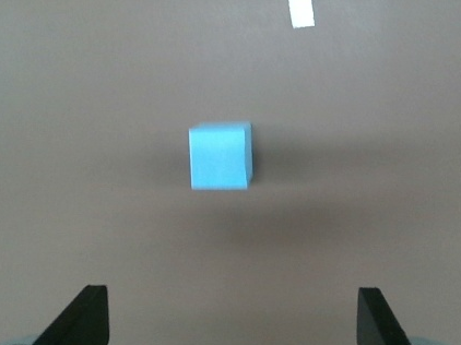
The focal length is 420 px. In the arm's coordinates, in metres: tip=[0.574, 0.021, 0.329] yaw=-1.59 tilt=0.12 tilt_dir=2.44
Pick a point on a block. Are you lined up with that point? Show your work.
Block: at (222, 157)
Spot straight below the gripper: (274, 138)
Error right in the image ≈ -0.049 m
Error up in the image ≈ -0.008 m
Image right, in the arm's axes = (cos(yaw), sin(yaw)) = (cos(-1.59), sin(-1.59)) = (-0.019, -1.000)
Image up, in the arm's axes = (-sin(yaw), cos(yaw)) = (1.000, -0.019)
Move = error right * image right + error up * image up = -0.049 * (-0.019, -1.000) + (-0.008) * (1.000, -0.019) = (-0.007, 0.049) m
New position = tip + move = (0.574, 0.021) + (-0.007, 0.049) = (0.567, 0.070) m
Distance to move = sqrt((-0.007)^2 + 0.049^2) = 0.049 m
Lined up (within 0.02 m)? 0.049 >= 0.02, so no
